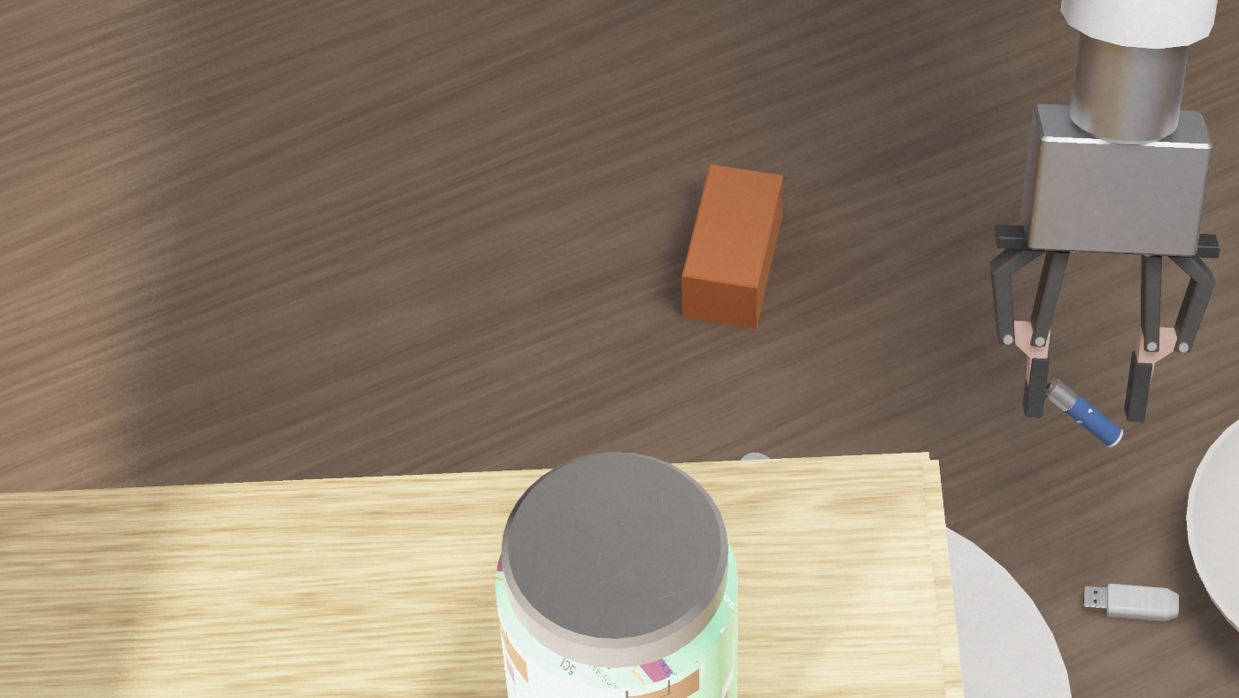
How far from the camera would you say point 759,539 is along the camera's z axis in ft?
3.35

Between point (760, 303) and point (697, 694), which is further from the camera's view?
point (760, 303)

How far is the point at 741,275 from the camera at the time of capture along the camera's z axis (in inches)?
65.92

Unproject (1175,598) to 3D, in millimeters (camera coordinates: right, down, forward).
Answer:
(283, 127, 1594)

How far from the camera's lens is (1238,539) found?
1.61 metres

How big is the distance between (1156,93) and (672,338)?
1.267 feet

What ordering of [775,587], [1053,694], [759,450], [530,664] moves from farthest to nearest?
[759,450], [1053,694], [775,587], [530,664]

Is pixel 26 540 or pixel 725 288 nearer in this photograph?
pixel 26 540

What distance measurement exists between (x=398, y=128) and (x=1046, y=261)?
46.5 cm

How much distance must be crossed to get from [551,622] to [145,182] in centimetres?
96.5

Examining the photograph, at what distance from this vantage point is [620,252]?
173.5cm

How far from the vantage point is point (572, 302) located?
5.633 ft

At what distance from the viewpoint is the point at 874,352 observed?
169.3 centimetres

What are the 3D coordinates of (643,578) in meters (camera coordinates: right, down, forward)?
(0.007, 0.063, 0.861)

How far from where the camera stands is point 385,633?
1004 millimetres

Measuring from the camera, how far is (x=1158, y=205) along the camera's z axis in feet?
4.69

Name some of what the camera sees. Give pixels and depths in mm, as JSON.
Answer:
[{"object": "battery", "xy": [1083, 413], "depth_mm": 1499}, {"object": "USB stick", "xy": [1132, 601], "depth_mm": 1593}]

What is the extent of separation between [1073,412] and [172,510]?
59.3 centimetres
